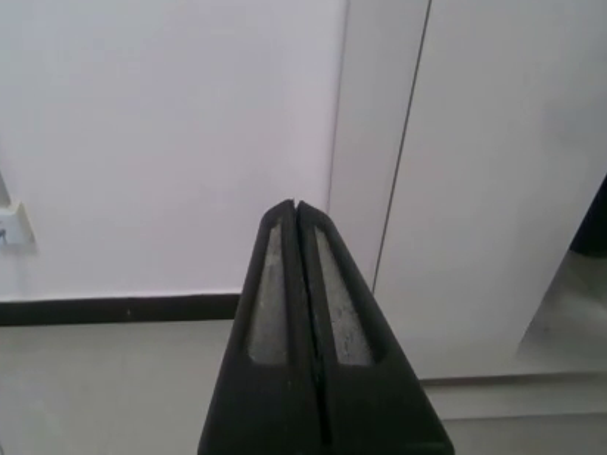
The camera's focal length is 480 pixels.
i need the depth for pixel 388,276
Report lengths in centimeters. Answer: 58.8
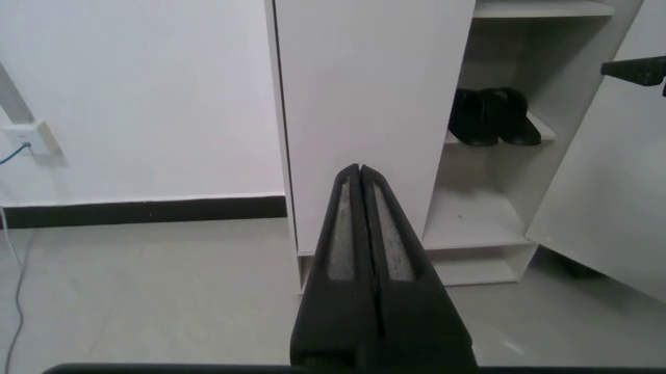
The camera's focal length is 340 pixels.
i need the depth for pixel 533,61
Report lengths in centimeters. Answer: 62.0
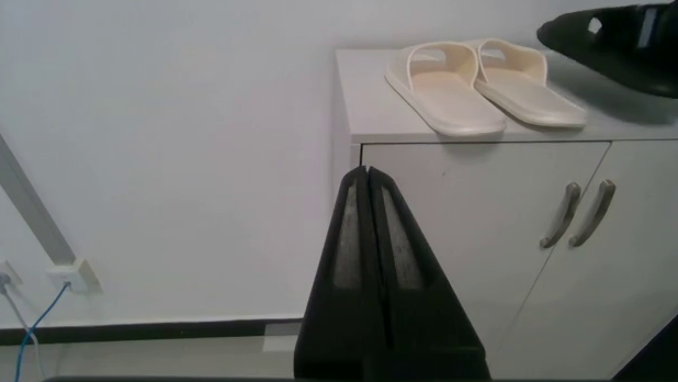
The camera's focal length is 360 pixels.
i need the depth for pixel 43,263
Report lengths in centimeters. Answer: 70.3
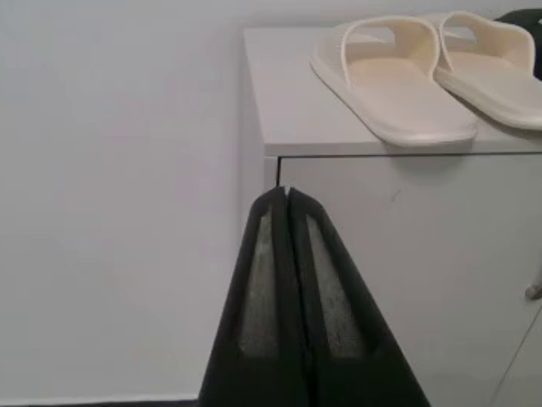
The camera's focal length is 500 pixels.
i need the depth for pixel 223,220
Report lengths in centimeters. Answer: 65.3
